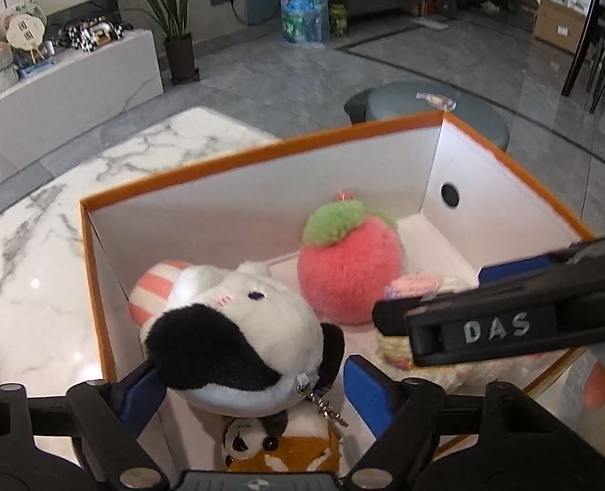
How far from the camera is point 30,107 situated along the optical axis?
111.2cm

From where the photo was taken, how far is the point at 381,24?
2.50 meters

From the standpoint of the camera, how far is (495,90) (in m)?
1.76

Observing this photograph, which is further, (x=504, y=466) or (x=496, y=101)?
(x=496, y=101)

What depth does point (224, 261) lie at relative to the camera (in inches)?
12.27

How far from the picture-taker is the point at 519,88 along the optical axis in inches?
71.65

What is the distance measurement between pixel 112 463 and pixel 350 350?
23.4 centimetres

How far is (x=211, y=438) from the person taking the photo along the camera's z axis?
0.750ft

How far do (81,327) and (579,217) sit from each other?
135.7 cm

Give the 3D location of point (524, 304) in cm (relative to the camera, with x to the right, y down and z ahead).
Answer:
(6.9, 1.7, 10.6)

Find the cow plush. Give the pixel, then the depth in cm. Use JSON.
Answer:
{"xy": [238, 339], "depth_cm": 14.7}

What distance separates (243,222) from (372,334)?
0.13 meters

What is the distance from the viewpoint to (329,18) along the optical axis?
2.07m

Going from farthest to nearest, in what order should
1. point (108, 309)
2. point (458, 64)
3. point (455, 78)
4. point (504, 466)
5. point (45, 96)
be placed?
point (458, 64), point (455, 78), point (45, 96), point (108, 309), point (504, 466)

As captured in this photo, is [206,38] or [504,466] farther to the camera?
[206,38]

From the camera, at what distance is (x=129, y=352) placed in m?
0.20

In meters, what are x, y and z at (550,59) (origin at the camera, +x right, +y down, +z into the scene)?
(2.046, -1.517, 2.473)

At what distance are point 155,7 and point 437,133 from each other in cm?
157.3
